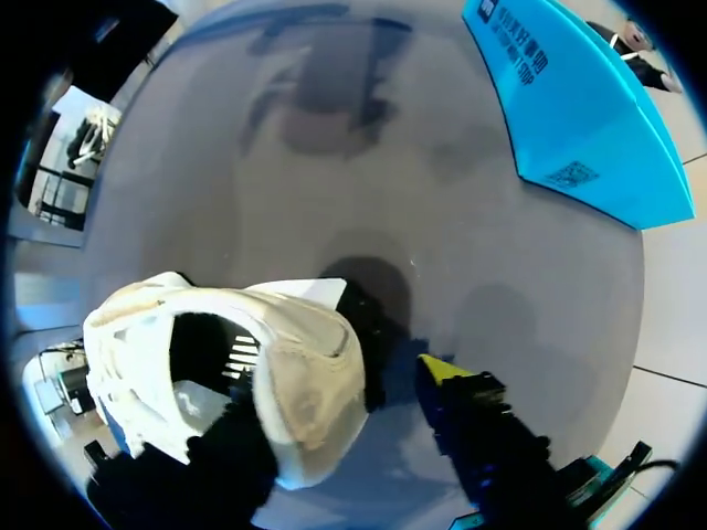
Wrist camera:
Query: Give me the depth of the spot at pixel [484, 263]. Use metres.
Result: Around 0.164 metres
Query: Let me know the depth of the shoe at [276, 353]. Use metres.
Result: Around 0.063 metres
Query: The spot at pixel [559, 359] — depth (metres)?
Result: Around 0.163 metres
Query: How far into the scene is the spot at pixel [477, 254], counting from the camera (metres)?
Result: Around 0.164 metres
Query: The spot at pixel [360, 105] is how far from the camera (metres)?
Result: Around 0.167 metres
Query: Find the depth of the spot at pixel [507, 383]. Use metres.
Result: Around 0.161 metres
